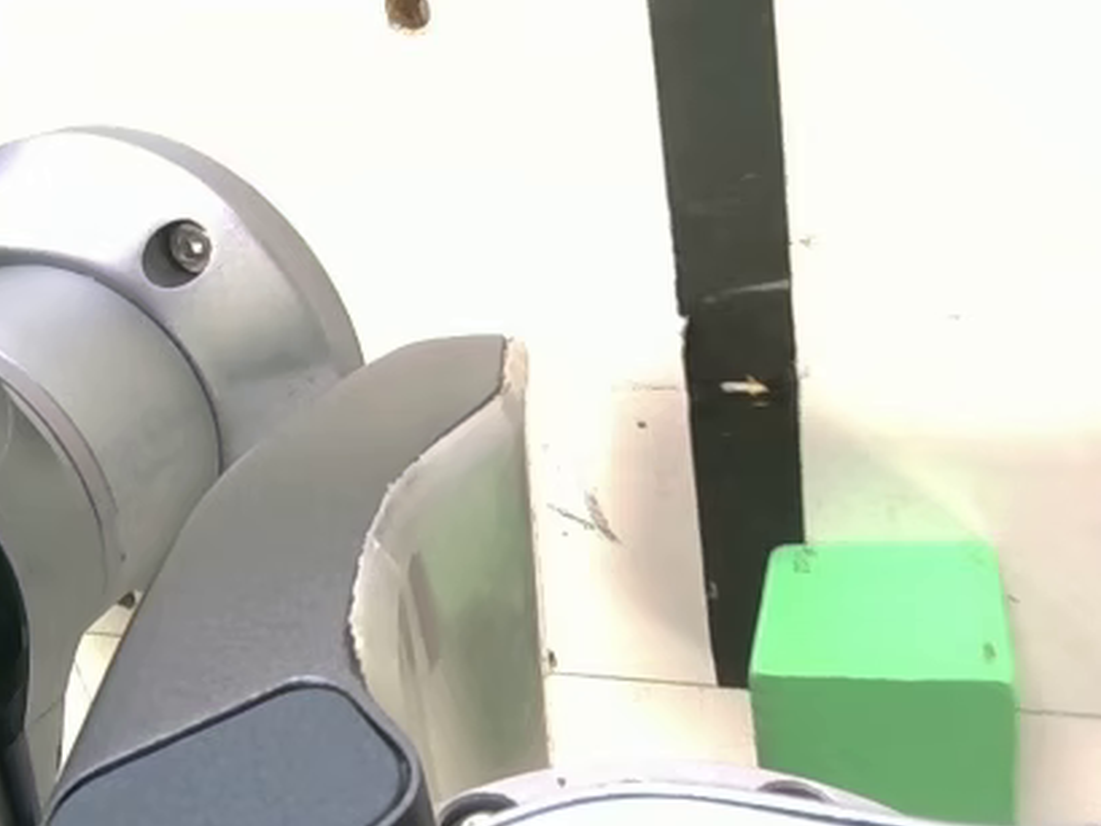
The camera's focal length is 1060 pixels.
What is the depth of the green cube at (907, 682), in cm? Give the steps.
Physical size ≈ 3.9 cm
Opposite edges: (749, 682), (1016, 682)
Size in the image = 1016 − 749 = 267 px
Distance from the camera = focal length × physical size / size in the image = 1060 × 3.9 / 267 = 15.5 cm
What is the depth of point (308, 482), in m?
0.091
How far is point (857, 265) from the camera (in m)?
0.173
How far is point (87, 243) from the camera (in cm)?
19.2
